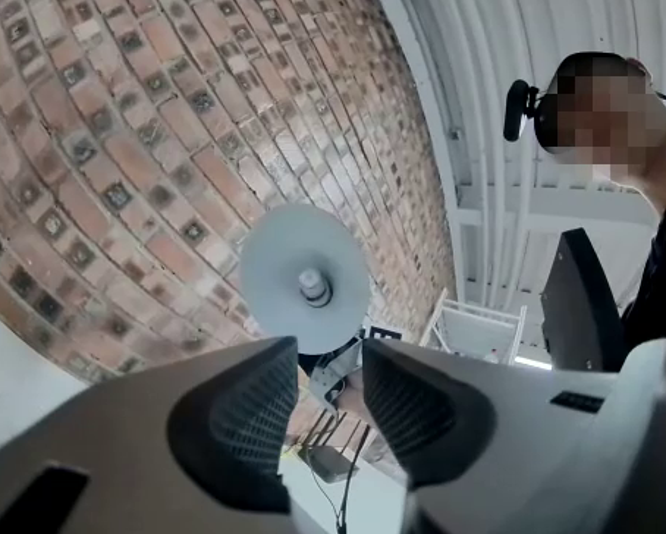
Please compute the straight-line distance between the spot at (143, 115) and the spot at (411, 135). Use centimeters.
111.6 centimeters
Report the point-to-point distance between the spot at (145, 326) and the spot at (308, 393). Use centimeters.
63.4 centimeters
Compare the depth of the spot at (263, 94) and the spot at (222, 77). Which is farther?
The spot at (263, 94)
